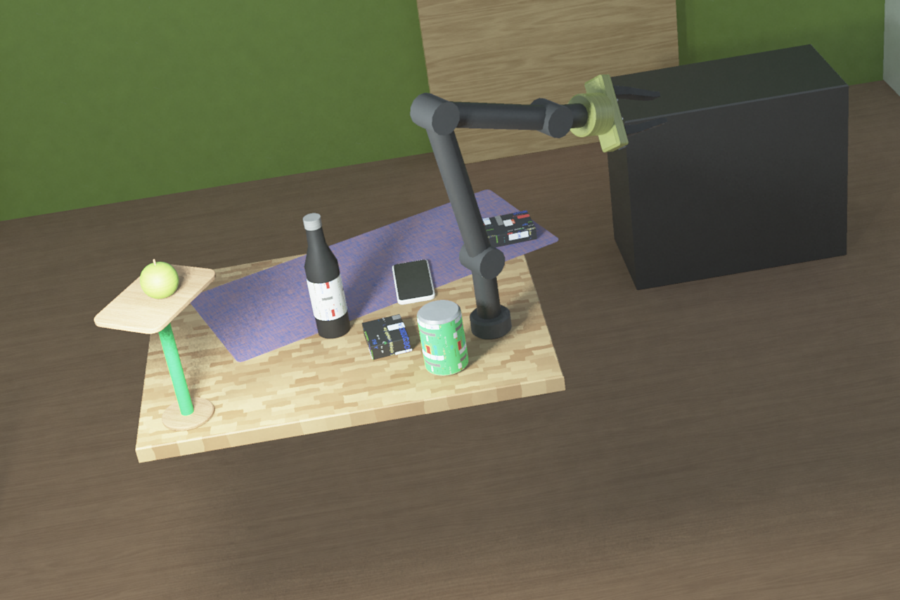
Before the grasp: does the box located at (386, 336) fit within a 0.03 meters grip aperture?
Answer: no
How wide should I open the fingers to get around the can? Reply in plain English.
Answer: Probably around 0.07 meters.
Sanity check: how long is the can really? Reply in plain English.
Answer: It measures roughly 0.13 meters.
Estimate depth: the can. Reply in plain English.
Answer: It's about 2.42 meters away.
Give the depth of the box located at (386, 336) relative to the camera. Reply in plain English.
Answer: 2.54 meters or so.
